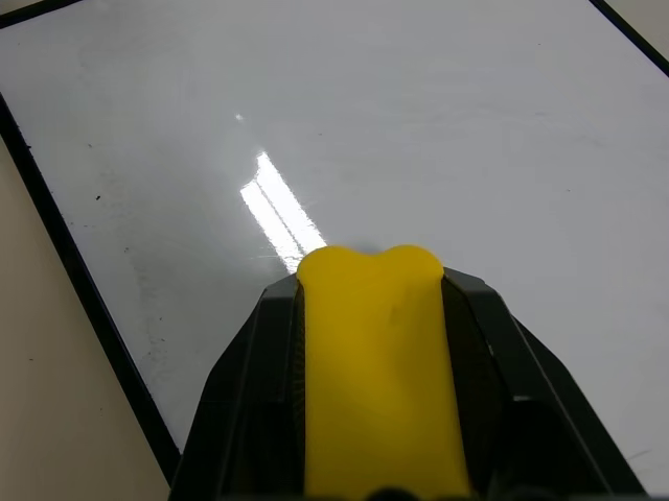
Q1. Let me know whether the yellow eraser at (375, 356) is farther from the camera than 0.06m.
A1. yep

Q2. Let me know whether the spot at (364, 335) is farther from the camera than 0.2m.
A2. nope

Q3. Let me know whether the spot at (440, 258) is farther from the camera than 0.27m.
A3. nope

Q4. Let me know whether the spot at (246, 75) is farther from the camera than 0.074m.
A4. yep

